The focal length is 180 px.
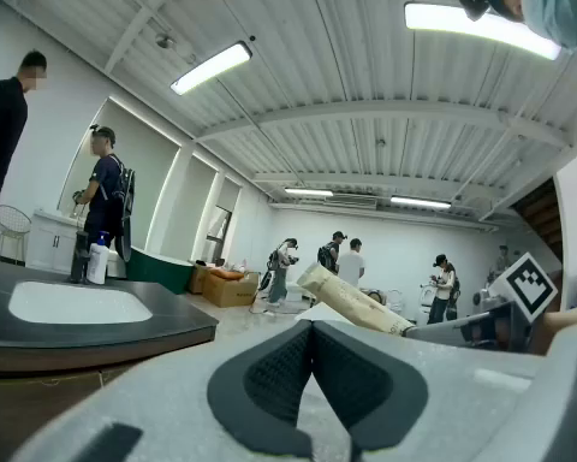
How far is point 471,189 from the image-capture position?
2337mm

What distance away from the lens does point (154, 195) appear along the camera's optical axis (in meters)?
2.977

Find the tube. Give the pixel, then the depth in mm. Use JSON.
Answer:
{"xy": [354, 301], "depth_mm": 223}

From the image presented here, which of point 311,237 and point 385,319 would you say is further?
point 311,237

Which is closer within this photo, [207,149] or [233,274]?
[233,274]

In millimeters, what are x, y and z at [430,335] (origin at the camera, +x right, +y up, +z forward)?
(146, -111, 139)

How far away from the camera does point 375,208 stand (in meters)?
4.097

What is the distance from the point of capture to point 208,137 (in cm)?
302.7

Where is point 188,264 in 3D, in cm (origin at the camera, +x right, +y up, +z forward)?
(-178.1, -57.5, 303.2)

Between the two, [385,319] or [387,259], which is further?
[387,259]

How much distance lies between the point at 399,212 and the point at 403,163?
1.871 meters

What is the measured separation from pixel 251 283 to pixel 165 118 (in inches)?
135.07

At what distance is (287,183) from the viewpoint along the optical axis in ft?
14.870

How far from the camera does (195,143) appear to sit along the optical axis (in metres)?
3.370

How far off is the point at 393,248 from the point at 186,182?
4.894 m

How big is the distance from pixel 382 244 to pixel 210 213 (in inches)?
164.09

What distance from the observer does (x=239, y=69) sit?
1738 mm

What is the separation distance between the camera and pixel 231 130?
272.2cm
